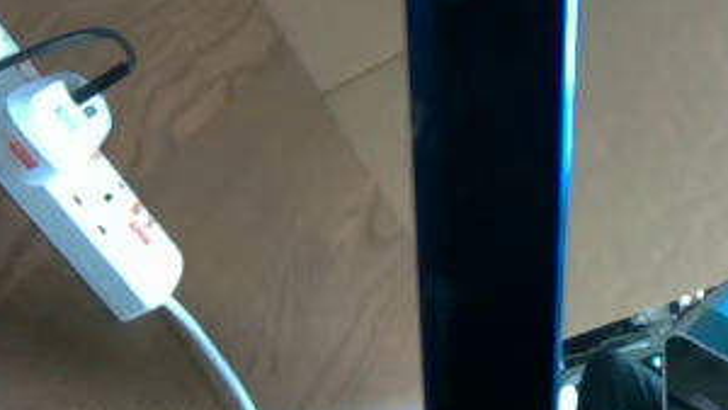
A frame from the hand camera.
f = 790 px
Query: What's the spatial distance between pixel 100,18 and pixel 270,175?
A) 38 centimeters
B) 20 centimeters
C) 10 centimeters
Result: B
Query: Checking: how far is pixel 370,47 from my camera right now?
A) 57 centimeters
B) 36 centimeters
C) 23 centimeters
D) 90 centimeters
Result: D
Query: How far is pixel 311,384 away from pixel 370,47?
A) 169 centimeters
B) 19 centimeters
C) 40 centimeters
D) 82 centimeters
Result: C
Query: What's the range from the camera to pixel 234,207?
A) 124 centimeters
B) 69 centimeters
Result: B
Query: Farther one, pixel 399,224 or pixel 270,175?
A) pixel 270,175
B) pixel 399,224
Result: B
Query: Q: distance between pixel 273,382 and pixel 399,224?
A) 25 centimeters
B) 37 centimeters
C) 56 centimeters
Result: B
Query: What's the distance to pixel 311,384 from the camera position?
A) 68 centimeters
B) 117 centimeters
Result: A
